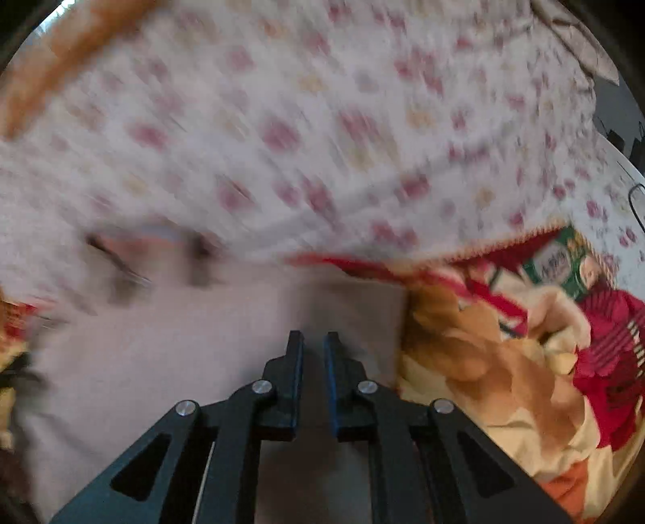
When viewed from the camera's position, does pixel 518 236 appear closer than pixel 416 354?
No

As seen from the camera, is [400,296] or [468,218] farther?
[468,218]

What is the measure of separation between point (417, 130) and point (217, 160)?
0.16 m

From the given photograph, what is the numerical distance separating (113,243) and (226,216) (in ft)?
0.41

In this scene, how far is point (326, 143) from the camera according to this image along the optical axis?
0.17 m

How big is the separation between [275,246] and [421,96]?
18.2 cm

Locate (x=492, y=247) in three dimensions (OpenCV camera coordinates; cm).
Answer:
(17.9, -2.7, 19.5)

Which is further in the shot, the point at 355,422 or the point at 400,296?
the point at 400,296

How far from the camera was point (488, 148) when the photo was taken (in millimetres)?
159

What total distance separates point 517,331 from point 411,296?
3.10 inches

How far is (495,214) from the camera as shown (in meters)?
0.19

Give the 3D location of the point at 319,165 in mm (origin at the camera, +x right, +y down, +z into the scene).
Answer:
(5, -81, 170)

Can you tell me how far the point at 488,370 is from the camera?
4.08 inches

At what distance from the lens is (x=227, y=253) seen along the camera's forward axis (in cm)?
19.2

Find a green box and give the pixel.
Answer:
[560,262]

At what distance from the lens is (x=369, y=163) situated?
169mm

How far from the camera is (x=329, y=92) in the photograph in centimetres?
15.8

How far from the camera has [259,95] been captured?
0.519ft
